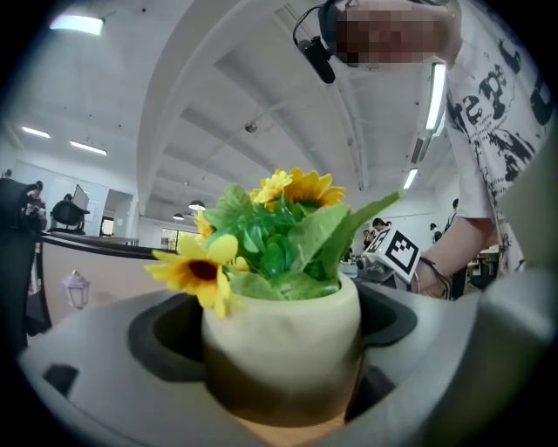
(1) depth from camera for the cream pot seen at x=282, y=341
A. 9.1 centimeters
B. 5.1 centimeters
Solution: B
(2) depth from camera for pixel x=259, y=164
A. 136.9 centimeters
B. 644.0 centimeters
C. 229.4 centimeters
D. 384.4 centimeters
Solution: D
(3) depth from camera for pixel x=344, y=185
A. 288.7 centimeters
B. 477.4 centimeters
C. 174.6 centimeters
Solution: B
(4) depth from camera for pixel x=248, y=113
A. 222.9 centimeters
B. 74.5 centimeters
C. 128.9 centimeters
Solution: A
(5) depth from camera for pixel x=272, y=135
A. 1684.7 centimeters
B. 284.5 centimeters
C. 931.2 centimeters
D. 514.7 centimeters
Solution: B
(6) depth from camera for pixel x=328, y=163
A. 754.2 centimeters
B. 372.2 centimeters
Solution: B
